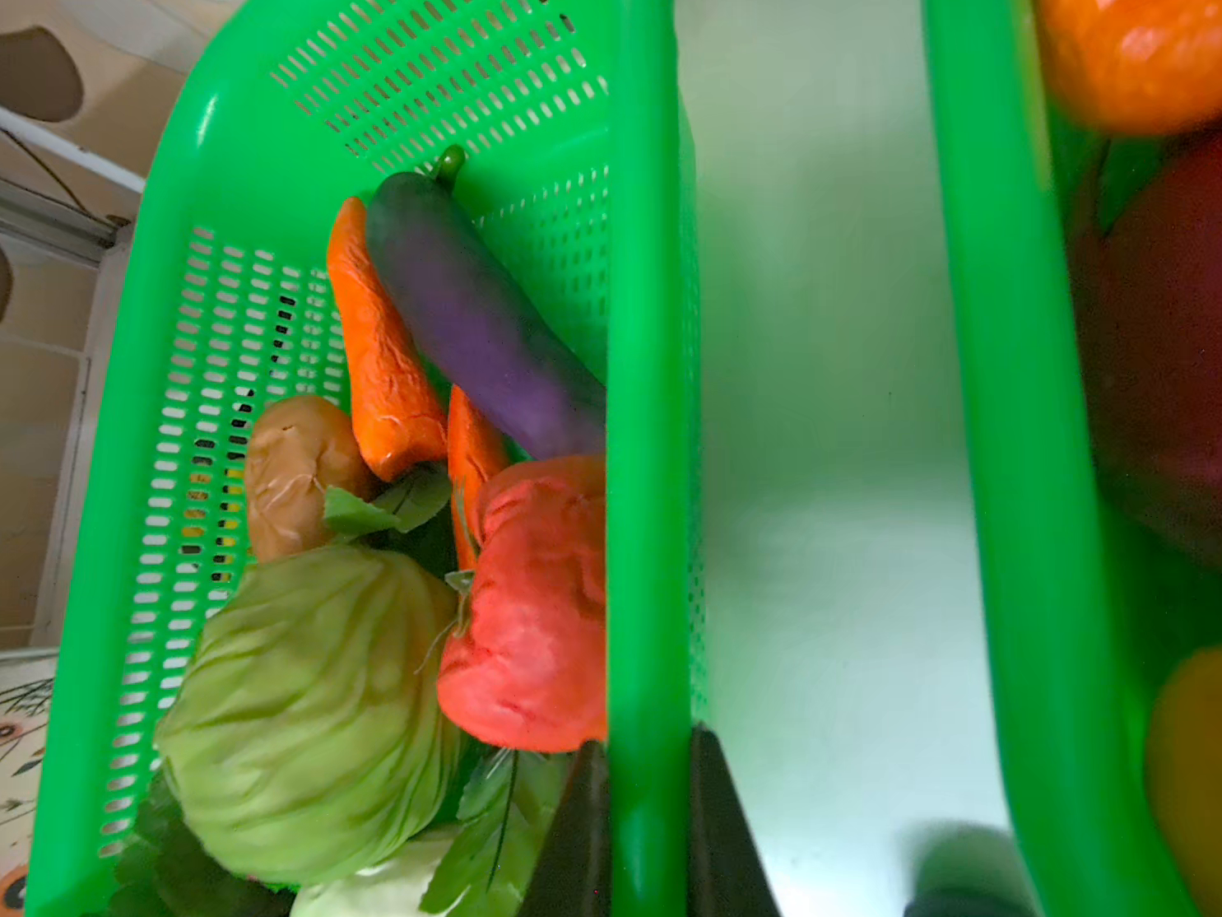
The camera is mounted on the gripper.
Question: Compared with the spot now at the image centre, does the green cabbage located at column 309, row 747 slip out of the picture earlier or later when the camera turns left?
A. earlier
B. later
Answer: B

Question: Once the photo is flipped left to right, which side of the frame holds the perforated green plastic basket located at column 348, row 74, left or right?
A. left
B. right
Answer: B

Question: If the robot turned its wrist camera as little as possible so that the perforated green plastic basket located at column 348, row 74 just slipped out of view, would it turn left or right?
A. left
B. right
Answer: B

Question: If the green cabbage were nudged toward the picture's centre line, which way would it travel, right or left?
A. right
B. left
Answer: A

